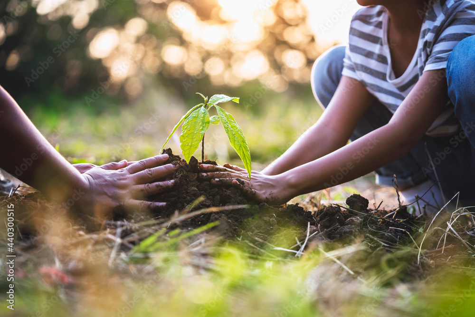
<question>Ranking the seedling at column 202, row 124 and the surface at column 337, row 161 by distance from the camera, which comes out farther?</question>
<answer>The surface at column 337, row 161 is deeper.</answer>
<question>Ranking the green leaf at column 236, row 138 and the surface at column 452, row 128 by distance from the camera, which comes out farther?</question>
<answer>The surface at column 452, row 128 is deeper.</answer>
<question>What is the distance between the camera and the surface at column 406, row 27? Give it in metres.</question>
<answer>It's 0.945 m away.</answer>
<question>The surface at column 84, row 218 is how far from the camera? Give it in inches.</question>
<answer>Roughly 26.5 in from the viewpoint.</answer>
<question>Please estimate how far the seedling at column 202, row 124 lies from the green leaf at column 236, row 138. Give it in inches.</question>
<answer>roughly 2.5 in</answer>
